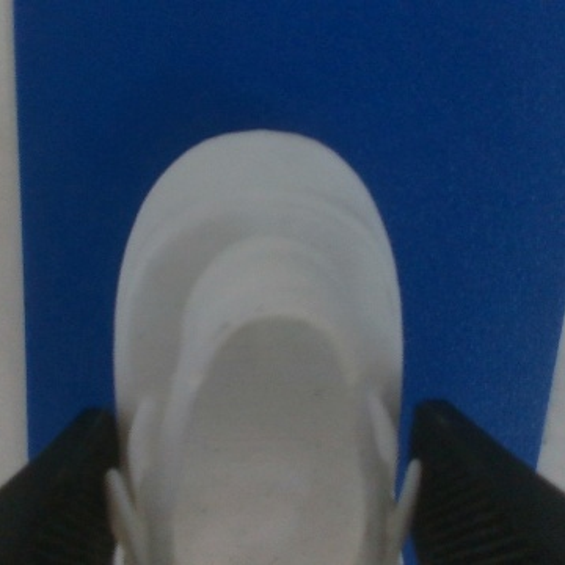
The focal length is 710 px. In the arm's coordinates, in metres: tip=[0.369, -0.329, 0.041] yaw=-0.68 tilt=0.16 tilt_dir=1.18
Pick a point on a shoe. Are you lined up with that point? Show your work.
Shoe: at (264, 314)
Where the gripper would land: (270, 456)
Gap right in the picture ≈ 0.001 m
Gap up in the picture ≈ 0.026 m
Picture right, in the arm's axes = (cos(yaw), sin(yaw)) = (cos(-0.68), sin(-0.68)) = (0.778, -0.629)
Picture up, in the arm's axes = (-sin(yaw), cos(yaw)) = (0.629, 0.778)
Move = gap right · picture right + gap up · picture up = 0.001 · (0.778, -0.629) + 0.026 · (0.629, 0.778) = (0.017, 0.020) m
Target = tip + move = (0.369, -0.329) + (0.017, 0.020) = (0.386, -0.309) m
Distance to move = √(0.017² + 0.020²) = 0.026 m
Lined up (within 0.02 m)? 0.026 ≥ 0.02, so no
